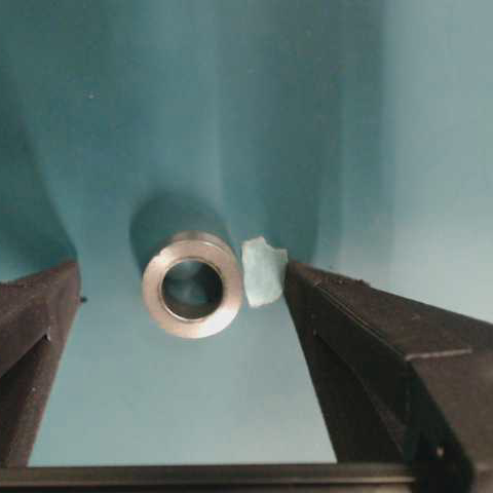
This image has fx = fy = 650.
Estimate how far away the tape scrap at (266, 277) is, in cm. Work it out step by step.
Physical size ≈ 1.8 cm
Edge pixels: (262, 236), (269, 303)
Apparent size = √((269 - 262)² + (303 - 236)²) = 67 px
Distance = focal length × physical size / apparent size = 650 × 1.8 / 67 = 17.5 cm
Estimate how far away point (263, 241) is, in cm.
16.2
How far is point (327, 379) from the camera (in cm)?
14.1
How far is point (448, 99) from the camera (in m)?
0.153
